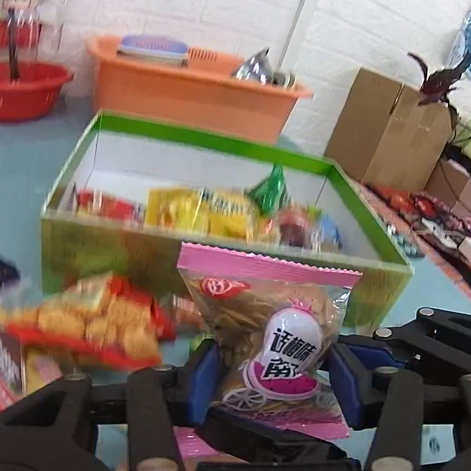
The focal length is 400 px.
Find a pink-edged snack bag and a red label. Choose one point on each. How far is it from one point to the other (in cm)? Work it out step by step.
Pink-edged snack bag: at (248, 293), depth ~ 13.6 cm
Red label: at (218, 288), depth ~ 13.3 cm
Gap across the image ~ 1.0 cm
Depth gap = 13.6 - 13.3 = 0.3 cm
Total distance = sqrt(gap across the image**2 + depth gap**2) = sqrt(1.0**2 + 0.3**2) = 1.0 cm
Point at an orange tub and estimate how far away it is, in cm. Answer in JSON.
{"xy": [198, 95], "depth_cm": 45.5}
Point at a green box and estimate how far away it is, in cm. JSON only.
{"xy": [120, 156], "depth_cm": 39.5}
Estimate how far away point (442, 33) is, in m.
0.878
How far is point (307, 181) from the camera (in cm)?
46.3
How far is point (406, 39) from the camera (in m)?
0.844
